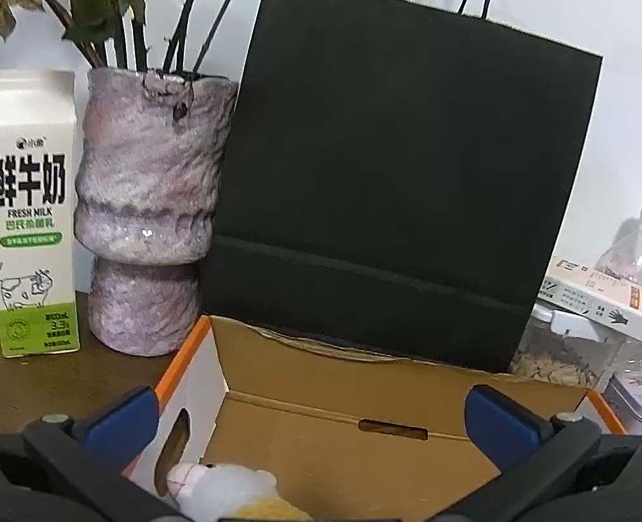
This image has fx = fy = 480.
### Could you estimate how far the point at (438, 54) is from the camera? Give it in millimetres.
Maybe 305 millimetres.

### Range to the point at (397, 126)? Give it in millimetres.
The depth is 323 millimetres.

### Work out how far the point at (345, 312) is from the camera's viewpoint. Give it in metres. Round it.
Close to 0.36 metres.

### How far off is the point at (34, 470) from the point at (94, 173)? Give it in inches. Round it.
Best guess: 12 inches.

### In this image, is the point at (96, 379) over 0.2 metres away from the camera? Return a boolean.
true

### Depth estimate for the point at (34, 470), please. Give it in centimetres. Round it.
I'd say 8 centimetres.

